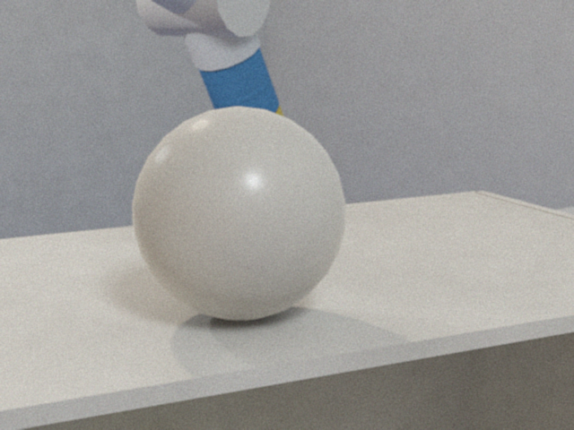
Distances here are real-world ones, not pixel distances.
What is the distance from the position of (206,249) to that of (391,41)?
10.548 feet

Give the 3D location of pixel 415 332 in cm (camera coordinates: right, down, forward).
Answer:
(3.9, 3.6, 31.7)

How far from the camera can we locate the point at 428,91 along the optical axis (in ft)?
10.920

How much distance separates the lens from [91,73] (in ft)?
11.850

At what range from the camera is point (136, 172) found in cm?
377.4

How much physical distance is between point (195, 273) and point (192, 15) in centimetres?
71.1

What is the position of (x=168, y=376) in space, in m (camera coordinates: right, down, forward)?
(-0.032, 0.044, 0.282)

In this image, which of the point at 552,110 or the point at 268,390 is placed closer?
the point at 268,390

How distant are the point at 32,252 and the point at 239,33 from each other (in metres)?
0.598

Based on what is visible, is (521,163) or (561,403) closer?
(561,403)

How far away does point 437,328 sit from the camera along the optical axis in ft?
1.054

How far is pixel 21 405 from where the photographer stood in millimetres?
263

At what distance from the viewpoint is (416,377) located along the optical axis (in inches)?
21.65

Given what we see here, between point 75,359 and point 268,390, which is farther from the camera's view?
point 268,390

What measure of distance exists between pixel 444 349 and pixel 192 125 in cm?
10.1

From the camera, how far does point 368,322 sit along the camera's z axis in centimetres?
32.8

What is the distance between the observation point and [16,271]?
394 mm
